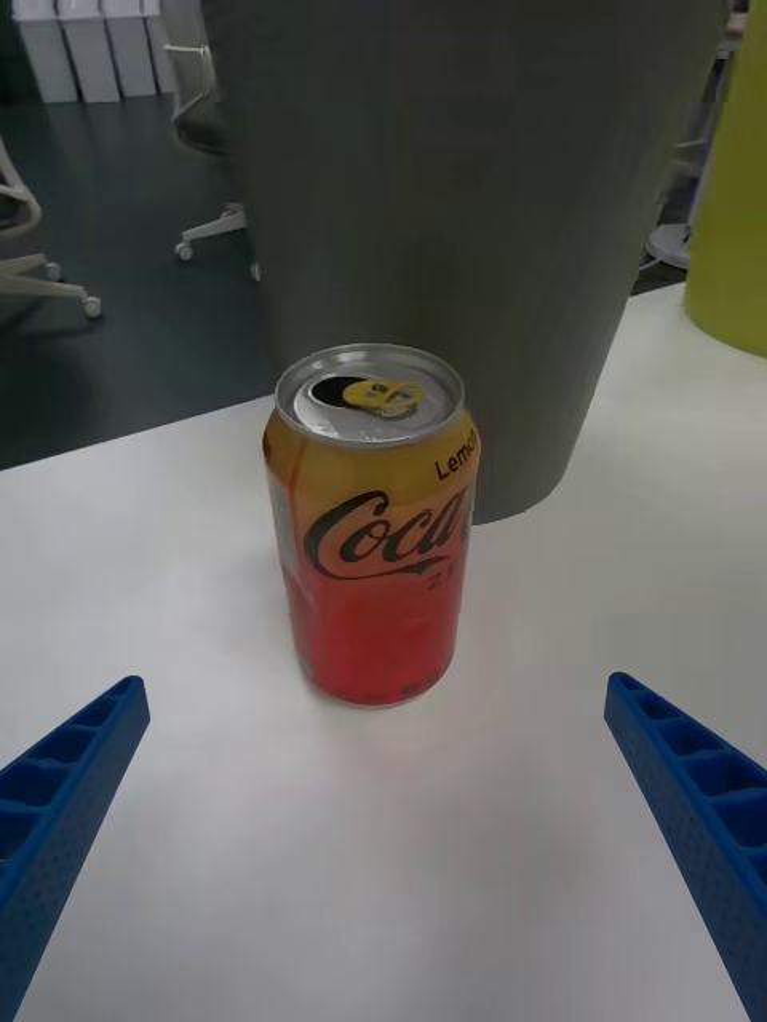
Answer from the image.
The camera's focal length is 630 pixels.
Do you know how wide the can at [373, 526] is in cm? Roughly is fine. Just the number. 6
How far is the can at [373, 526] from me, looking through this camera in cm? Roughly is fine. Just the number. 17
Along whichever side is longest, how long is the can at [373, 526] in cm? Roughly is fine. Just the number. 13
